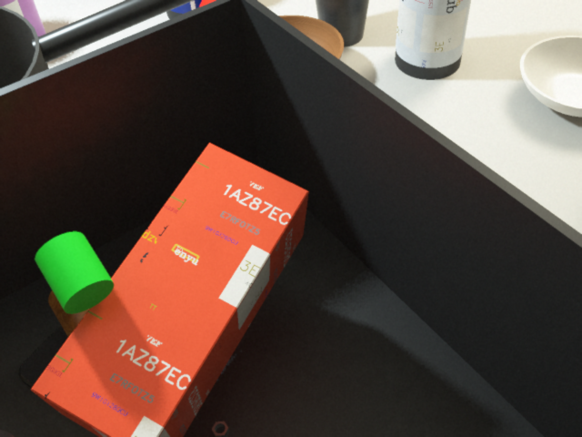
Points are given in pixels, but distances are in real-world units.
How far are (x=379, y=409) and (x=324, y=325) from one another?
75mm

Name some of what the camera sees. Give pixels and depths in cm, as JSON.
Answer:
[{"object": "cylinder", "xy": [74, 272], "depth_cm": 35.7}]

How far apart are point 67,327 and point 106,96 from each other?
6.36 inches

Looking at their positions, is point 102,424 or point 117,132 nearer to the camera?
point 102,424

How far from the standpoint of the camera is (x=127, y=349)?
1.211ft

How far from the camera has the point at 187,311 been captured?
0.380 meters

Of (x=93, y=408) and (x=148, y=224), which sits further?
(x=148, y=224)

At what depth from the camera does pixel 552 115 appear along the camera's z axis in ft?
2.115

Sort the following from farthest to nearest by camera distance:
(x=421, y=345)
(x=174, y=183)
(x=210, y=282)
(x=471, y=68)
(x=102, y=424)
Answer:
1. (x=471, y=68)
2. (x=174, y=183)
3. (x=421, y=345)
4. (x=210, y=282)
5. (x=102, y=424)

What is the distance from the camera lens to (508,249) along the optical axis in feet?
1.217

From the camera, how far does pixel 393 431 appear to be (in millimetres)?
440

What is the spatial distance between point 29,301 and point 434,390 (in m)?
0.312

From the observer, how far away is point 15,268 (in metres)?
0.516

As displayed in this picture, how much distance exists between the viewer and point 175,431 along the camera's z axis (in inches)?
15.02

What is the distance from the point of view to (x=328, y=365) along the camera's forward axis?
474mm

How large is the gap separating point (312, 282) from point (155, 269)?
16.3 centimetres

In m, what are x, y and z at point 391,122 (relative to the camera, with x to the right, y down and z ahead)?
(0.061, -0.058, 0.406)

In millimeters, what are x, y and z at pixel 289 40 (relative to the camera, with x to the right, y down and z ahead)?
(-1, -122, 461)
